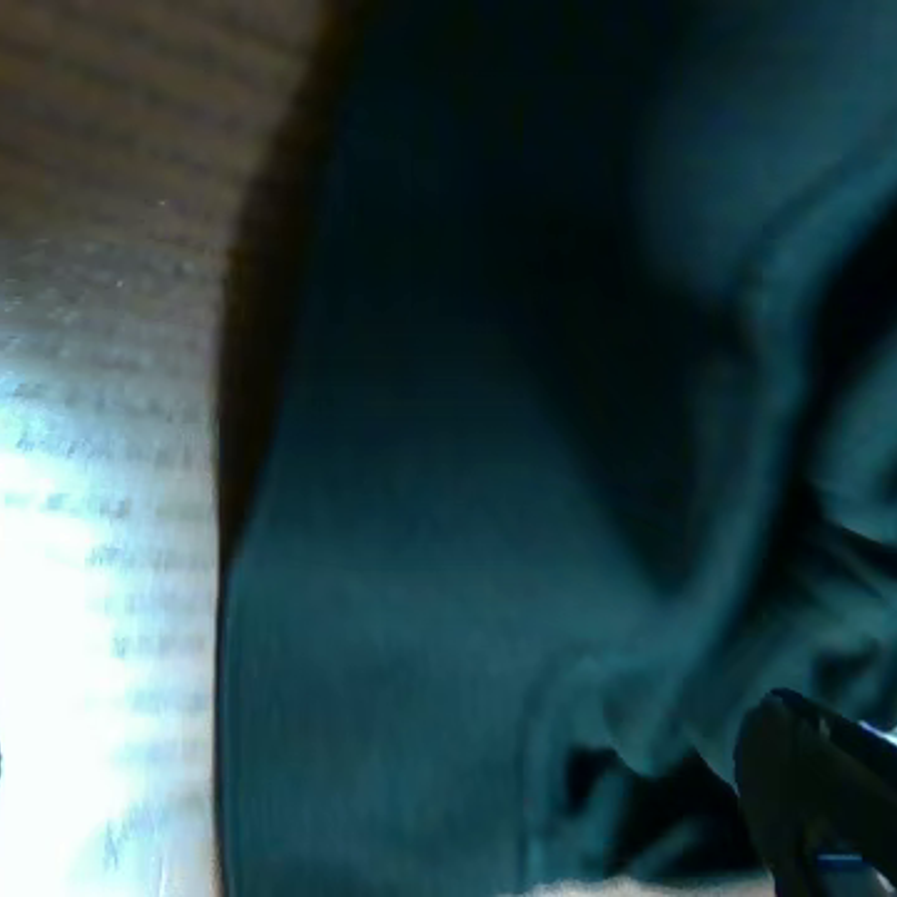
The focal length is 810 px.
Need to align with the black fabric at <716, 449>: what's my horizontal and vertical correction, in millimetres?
right: 53, up: 18
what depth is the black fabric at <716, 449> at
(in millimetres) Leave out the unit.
122
